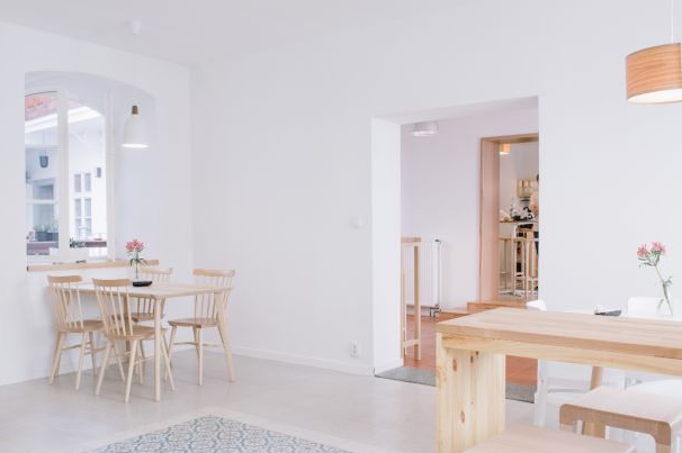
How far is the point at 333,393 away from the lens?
182 inches

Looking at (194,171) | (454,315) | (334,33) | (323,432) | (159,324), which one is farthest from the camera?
(454,315)

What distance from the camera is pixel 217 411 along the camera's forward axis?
416cm

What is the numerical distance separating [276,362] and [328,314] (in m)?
0.72

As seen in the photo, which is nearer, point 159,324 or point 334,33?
point 159,324

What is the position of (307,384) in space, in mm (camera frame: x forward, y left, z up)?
(4898, 257, -1231)

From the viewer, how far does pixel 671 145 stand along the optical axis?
388cm

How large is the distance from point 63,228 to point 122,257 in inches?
33.9

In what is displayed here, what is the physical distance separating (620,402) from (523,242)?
23.7ft

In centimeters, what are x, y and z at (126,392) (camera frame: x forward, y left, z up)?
(439, 149, -116)

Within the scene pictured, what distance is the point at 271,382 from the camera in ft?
16.3

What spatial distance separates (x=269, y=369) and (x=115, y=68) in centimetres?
309

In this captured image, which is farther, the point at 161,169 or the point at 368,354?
the point at 161,169

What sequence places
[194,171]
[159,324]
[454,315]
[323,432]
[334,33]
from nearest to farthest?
[323,432] < [159,324] < [334,33] < [194,171] < [454,315]

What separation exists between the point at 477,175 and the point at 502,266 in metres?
2.11

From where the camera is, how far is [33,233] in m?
5.93

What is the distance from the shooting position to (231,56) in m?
6.12

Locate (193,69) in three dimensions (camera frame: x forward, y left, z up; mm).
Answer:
(6501, 1504, 1599)

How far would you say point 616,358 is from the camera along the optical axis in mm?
1543

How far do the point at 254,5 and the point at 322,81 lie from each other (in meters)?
0.98

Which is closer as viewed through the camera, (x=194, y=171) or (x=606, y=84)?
(x=606, y=84)

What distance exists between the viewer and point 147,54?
6.05 m

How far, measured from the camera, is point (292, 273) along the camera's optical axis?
5.71 m
